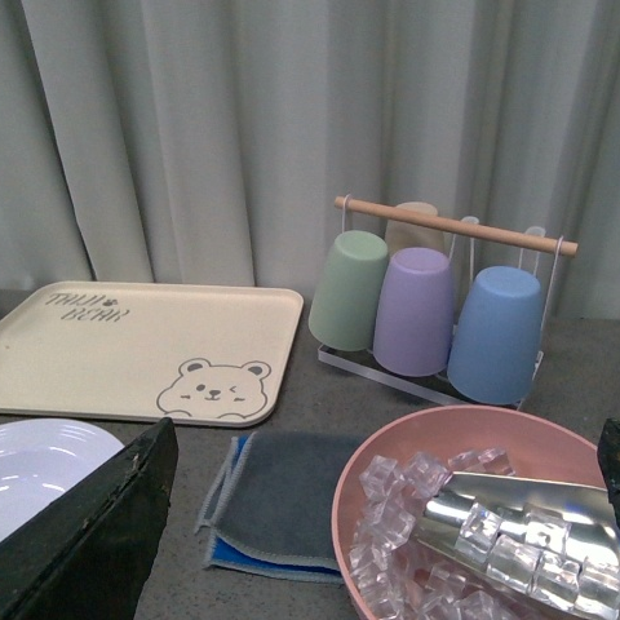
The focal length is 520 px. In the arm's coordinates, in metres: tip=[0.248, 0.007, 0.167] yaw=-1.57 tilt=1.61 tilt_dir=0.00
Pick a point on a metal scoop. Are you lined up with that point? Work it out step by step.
Metal scoop: pixel (583, 504)
Going straight down, the gripper lands: below the picture
Gap right in the picture: about 0.135 m
Gap up in the picture: about 0.140 m
Picture right, in the arm's axes = (cos(yaw), sin(yaw)) = (cos(-1.57), sin(-1.57)) = (0.001, -1.000)
Picture up, in the arm's axes = (-sin(yaw), cos(yaw)) = (1.000, 0.001)
Move = gap right * picture right + gap up * picture up = 0.135 * (0.001, -1.000) + 0.140 * (1.000, 0.001) = (0.140, -0.135) m
Target = tip + move = (0.248, 0.007) + (0.140, -0.135) = (0.388, -0.128) m
Length of the move = sqrt(0.140^2 + (-0.135)^2) = 0.194 m
Lined up (within 0.02 m)? 0.194 >= 0.02, so no
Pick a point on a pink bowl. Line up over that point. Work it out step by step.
Pink bowl: pixel (545, 451)
Going straight down, the gripper lands: below the picture
Gap right in the picture: about 0.139 m
Gap up in the picture: about 0.207 m
Picture right, in the arm's axes = (cos(yaw), sin(yaw)) = (cos(-1.57), sin(-1.57)) = (0.001, -1.000)
Picture up, in the arm's axes = (-sin(yaw), cos(yaw)) = (1.000, 0.001)
Move = gap right * picture right + gap up * picture up = 0.139 * (0.001, -1.000) + 0.207 * (1.000, 0.001) = (0.207, -0.139) m
Target = tip + move = (0.248, 0.007) + (0.207, -0.139) = (0.455, -0.132) m
Length of the move = sqrt(0.207^2 + (-0.139)^2) = 0.249 m
Lined up to begin with (within 0.02 m)? 0.249 >= 0.02, so no
